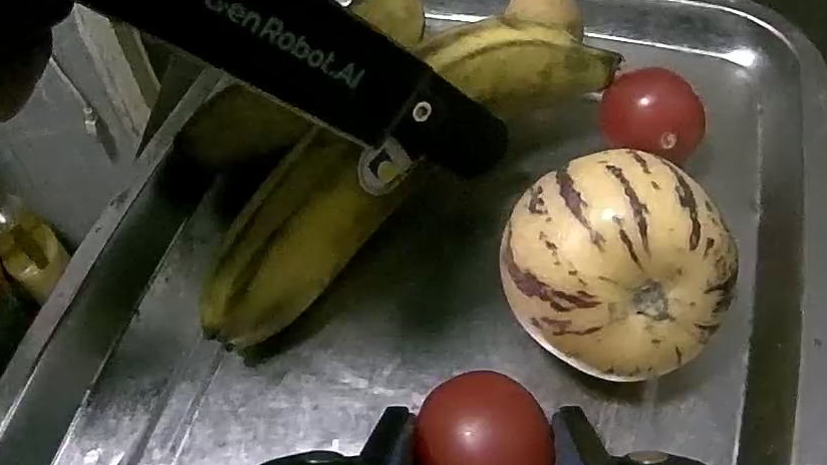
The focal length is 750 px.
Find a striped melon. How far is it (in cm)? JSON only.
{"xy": [618, 263], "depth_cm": 15.1}
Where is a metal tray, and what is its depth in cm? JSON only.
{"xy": [787, 37], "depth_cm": 24.0}
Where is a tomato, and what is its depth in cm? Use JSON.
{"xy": [485, 444], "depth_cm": 13.9}
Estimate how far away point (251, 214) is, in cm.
18.4
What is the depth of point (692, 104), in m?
0.21
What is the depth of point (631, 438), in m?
0.17
